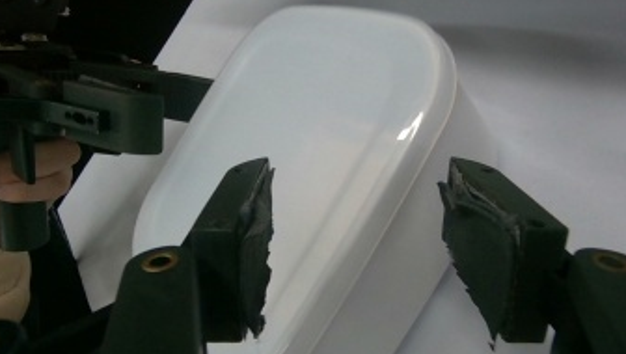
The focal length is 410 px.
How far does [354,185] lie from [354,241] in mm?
15

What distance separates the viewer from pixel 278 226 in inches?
4.75

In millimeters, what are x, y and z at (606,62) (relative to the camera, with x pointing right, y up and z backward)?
(104, 41, -139)

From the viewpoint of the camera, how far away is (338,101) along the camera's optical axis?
12.3 cm

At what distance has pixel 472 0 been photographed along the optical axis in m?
0.188

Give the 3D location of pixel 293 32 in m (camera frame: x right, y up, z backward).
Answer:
(-0.007, 0.056, -0.155)

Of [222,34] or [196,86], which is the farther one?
[222,34]

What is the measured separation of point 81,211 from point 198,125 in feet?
0.951

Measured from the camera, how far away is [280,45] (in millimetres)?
157

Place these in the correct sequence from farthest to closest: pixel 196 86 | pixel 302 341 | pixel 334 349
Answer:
pixel 196 86 → pixel 334 349 → pixel 302 341

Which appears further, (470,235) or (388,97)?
(388,97)

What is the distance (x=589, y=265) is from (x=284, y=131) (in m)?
0.095

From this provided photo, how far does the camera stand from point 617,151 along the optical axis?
12.7 cm

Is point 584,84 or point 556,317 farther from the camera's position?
point 584,84

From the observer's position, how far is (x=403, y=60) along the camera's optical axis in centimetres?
11.2

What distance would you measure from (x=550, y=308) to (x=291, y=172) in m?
0.078

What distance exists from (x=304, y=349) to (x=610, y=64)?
0.140 m

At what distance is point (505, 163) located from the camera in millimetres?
149

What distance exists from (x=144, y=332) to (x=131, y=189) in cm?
32.3

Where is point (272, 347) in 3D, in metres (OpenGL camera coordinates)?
(-0.010, -0.043, -0.104)

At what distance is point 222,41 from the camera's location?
34.4 centimetres

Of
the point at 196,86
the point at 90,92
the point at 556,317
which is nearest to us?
the point at 556,317

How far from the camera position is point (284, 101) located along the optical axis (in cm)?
14.3
